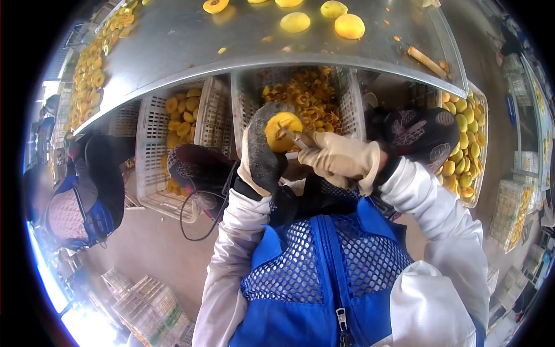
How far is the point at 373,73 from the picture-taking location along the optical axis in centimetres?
35.6

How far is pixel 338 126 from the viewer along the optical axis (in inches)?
25.52

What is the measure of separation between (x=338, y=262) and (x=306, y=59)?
309mm

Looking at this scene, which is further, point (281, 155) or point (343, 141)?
point (281, 155)

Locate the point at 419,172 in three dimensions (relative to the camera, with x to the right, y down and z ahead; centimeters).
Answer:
(17.8, -1.0, 20.8)

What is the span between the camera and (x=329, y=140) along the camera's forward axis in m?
0.25

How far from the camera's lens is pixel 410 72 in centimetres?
24.4

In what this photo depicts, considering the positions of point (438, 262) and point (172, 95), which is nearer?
point (438, 262)

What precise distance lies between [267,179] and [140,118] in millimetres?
658

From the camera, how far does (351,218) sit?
8.24 inches

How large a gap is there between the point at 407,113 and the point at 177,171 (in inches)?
23.60

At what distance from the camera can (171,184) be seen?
667 mm

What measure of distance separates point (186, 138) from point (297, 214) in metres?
0.67

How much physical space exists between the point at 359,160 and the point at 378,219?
0.285 feet

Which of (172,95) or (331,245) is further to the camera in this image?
(172,95)

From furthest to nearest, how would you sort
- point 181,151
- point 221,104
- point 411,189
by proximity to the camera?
point 221,104 > point 181,151 > point 411,189

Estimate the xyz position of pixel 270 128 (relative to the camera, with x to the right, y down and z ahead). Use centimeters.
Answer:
(-3.8, -8.0, 27.2)

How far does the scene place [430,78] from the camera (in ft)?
0.80

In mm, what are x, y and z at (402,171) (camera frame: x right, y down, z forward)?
(150, -11, 214)

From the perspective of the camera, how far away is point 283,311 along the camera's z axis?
15.2 centimetres

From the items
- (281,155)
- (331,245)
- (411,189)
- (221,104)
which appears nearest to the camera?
(331,245)

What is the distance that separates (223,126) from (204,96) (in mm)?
195

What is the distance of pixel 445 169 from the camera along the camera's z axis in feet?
1.51
